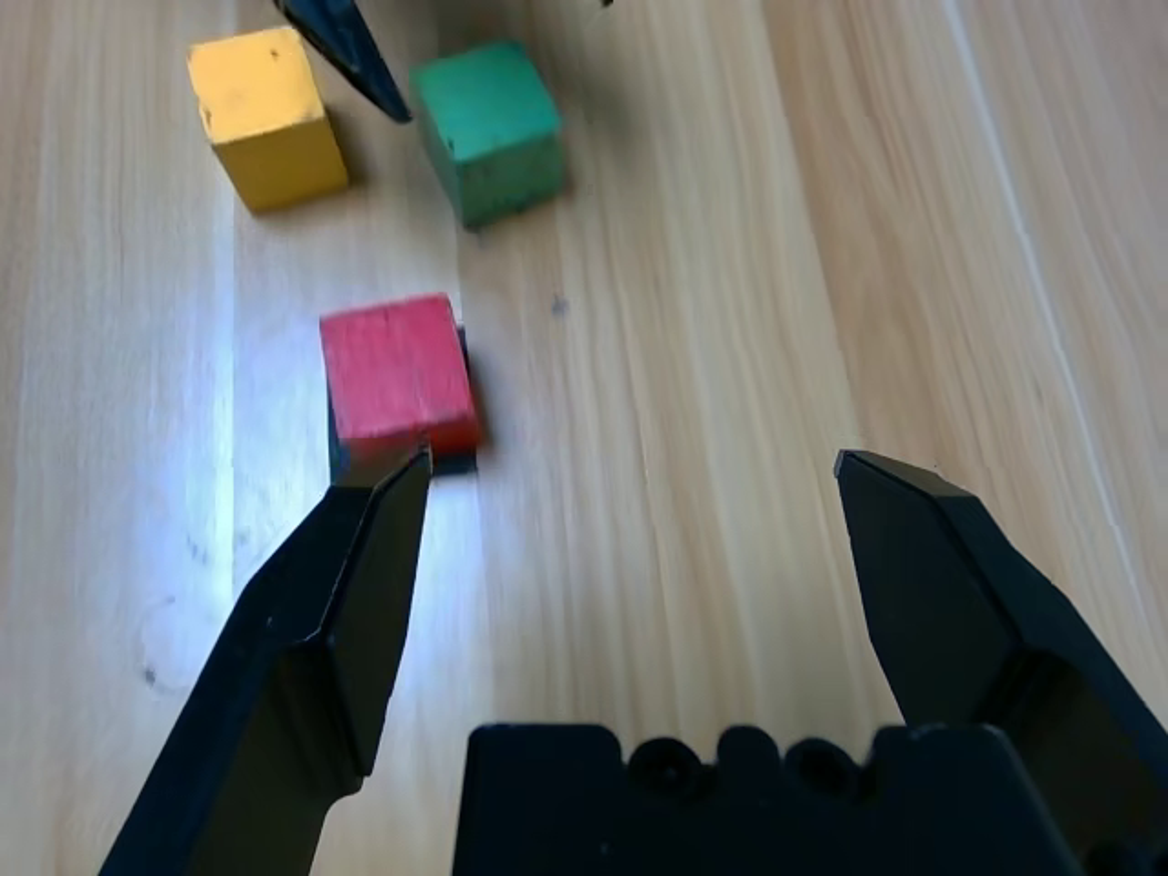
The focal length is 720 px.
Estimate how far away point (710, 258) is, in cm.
27.6
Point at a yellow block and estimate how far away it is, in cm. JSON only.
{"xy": [265, 119], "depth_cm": 23.9}
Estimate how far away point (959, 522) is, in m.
0.095
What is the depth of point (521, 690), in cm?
22.4
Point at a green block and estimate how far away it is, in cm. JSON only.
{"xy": [488, 117], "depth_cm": 24.6}
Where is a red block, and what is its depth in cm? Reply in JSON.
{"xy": [395, 365], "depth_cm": 21.5}
